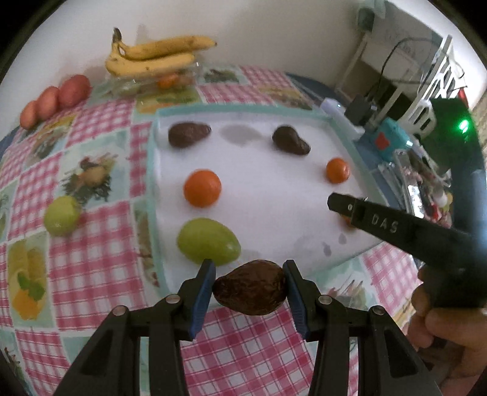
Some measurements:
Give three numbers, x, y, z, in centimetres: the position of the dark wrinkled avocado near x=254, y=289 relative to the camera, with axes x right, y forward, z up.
(0.4, 9.8, -4.2)
